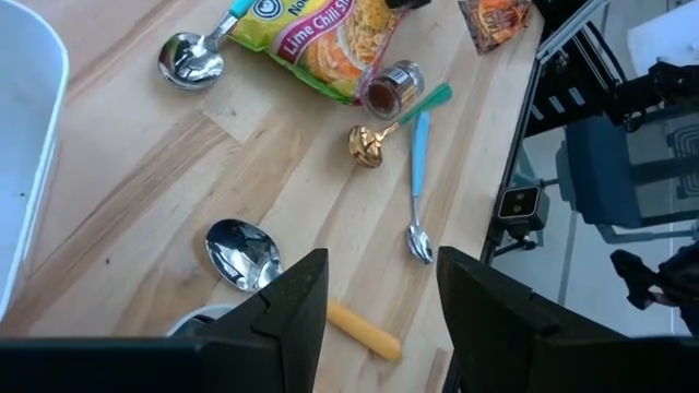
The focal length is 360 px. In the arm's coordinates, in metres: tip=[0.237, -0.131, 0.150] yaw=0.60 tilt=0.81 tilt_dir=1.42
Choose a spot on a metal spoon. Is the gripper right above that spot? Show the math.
Metal spoon: at (241, 247)
Going straight down, the gripper lands at: (236, 268)
Error right in the image: about 0.002 m
Error up in the image: about 0.014 m
Image right, in the arm's axes = (cos(yaw), sin(yaw)) = (cos(0.60), sin(0.60)) = (0.825, 0.565)
Image up, in the arm's axes = (-sin(yaw), cos(yaw)) = (-0.565, 0.825)
Move = error right * image right + error up * image up = 0.002 * (0.825, 0.565) + 0.014 * (-0.565, 0.825) = (-0.006, 0.013) m
New position = tip + move = (0.237, -0.131) + (-0.006, 0.013) = (0.231, -0.118) m
Distance to move = sqrt((-0.006)^2 + 0.013^2) = 0.014 m
Lined up (within 0.02 m)? 0.014 < 0.02, so yes
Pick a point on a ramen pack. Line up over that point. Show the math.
Ramen pack: at (323, 36)
Going straight down, the gripper lands at: (236, 268)
Error right in the image: about 0.050 m
Error up in the image: about 0.177 m
Image right, in the arm's axes = (cos(yaw), sin(yaw)) = (cos(0.60), sin(0.60)) = (0.825, 0.565)
Image up, in the arm's axes = (-sin(yaw), cos(yaw)) = (-0.565, 0.825)
Move = error right * image right + error up * image up = 0.050 * (0.825, 0.565) + 0.177 * (-0.565, 0.825) = (-0.059, 0.174) m
New position = tip + move = (0.237, -0.131) + (-0.059, 0.174) = (0.178, 0.043) m
Distance to move = sqrt((-0.059)^2 + 0.174^2) = 0.184 m
Lined up before moving (within 0.02 m)? 0.184 >= 0.02, so no
